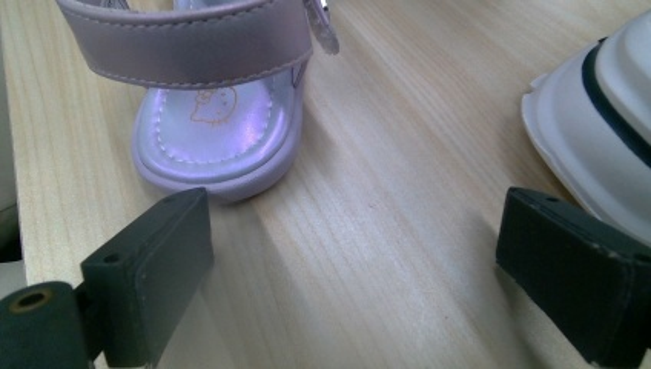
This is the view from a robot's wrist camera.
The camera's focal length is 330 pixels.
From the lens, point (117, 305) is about 2in away.
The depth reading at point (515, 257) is 3in.
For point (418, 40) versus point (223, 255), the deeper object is point (418, 40).
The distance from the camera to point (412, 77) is 5in.
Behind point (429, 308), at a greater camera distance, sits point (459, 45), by 2in.
